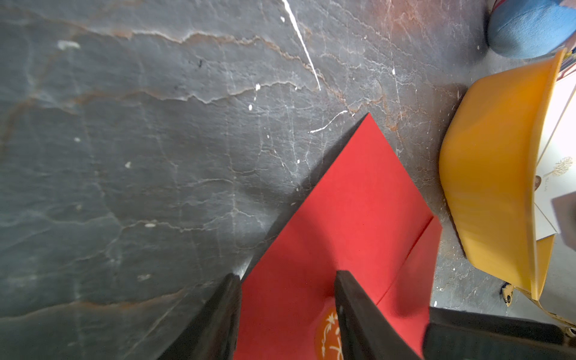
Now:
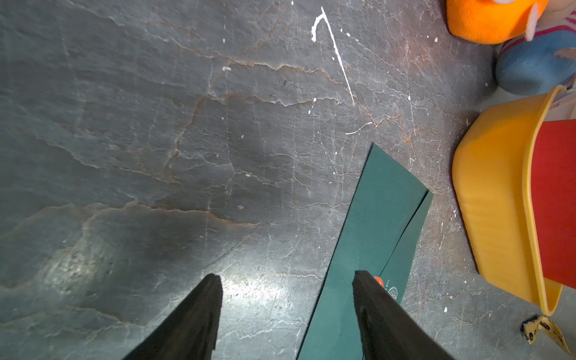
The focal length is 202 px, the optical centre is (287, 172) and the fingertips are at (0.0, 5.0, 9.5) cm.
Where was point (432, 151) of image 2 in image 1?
[421, 136]
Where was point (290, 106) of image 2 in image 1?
[215, 102]
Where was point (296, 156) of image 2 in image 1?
[235, 178]
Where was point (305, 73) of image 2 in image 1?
[236, 44]
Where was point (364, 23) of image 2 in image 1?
out of view
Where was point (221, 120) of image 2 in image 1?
[76, 143]
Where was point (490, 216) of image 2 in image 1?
[486, 219]
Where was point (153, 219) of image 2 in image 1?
out of view
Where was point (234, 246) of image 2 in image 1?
[142, 336]
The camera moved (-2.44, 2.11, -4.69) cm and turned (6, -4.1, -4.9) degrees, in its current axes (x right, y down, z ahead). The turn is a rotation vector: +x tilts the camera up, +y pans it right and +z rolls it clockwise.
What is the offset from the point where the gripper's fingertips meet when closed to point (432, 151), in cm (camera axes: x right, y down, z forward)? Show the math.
Same point in image 1: (421, 136)
Lens distortion: small
Corrected for the turn = (421, 136) rotated by (-6, 4.1, 4.9) degrees = (443, 169)
Disparity in y = 169 − 151 = 18 px
Pixels from centre = 169 − 172 = -3 px
Depth = (focal length × move down − pixels from centre × move ahead) / disparity = (202 × 2.11 − (-3) × (-4.69)) / 18 = (426.22 − 14.07) / 18 = 412.15 / 18 = 22.9 cm
Right of the camera = (x − centre x) × depth / focal length = (432 − 287) × 22.9 / 202 = 16.4 cm
Down from the camera = (y − centre y) × depth / focal length = (151 − 172) × 22.9 / 202 = -2.4 cm
Offset = (right, down, depth) − fingertips = (16.4, -2.4, 22.9) − (0.0, 5.0, 9.5) = (16.4, -7.4, 13.4) cm
Between the fingers? no
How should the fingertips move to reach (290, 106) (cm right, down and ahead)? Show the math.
Same point in image 1: (215, 102)
Lens distortion: small
Corrected for the turn = (215, 102) rotated by (-6, 4.1, 4.9) degrees = (238, 121)
Disparity in x = 238 − 290 = -52 px
Pixels from centre = 238 − 287 = -49 px
Depth = (focal length × move right − pixels from centre × move ahead) / disparity = (202 × (-2.44) − (-49) × (-4.69)) / (-52) = (-492.88 − 229.81) / (-52) = -722.69 / (-52) = 13.9 cm
Right of the camera ≈ 0.2 cm
Down from the camera ≈ -4.2 cm
Offset = (right, down, depth) − fingertips = (0.2, -4.2, 13.9) − (0.0, 5.0, 9.5) = (0.2, -9.2, 4.4) cm
Between the fingers? no
